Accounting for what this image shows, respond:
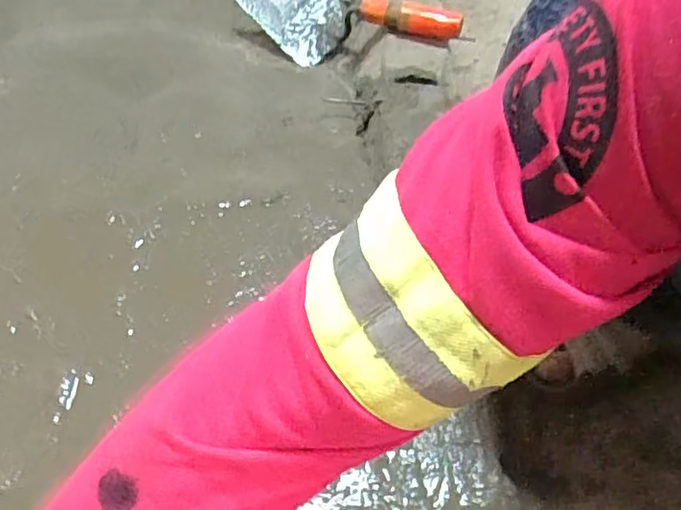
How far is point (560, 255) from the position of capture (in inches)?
7.10

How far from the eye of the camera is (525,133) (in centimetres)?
18.2

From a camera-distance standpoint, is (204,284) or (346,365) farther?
(204,284)

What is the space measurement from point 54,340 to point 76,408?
0.076 metres

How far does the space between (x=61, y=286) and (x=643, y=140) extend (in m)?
0.531

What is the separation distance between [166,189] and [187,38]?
1.278ft

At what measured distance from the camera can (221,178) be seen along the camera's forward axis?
25.84 inches

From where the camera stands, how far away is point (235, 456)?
214 millimetres

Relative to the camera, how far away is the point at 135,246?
1.936 ft

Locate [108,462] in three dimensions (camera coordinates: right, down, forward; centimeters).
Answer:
(-9.7, 8.7, 23.2)

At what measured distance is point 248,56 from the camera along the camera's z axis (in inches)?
34.05

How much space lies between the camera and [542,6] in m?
0.337

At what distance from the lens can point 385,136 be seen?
708 millimetres

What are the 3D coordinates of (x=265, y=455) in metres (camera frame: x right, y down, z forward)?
(-0.029, 0.077, 0.216)

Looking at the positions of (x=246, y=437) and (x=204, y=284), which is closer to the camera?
(x=246, y=437)

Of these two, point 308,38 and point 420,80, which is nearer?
point 420,80

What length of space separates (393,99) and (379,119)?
0.112 ft

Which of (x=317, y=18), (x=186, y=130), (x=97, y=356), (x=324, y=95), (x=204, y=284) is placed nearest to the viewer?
(x=97, y=356)

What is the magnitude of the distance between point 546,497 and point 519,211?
1.370 ft

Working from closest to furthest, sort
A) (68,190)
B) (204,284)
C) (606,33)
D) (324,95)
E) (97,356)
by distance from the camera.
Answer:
(606,33) < (97,356) < (204,284) < (68,190) < (324,95)

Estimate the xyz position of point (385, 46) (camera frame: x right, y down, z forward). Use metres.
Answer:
(0.056, -0.267, 0.800)

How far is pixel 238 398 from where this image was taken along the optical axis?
21.2 centimetres

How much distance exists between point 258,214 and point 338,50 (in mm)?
363
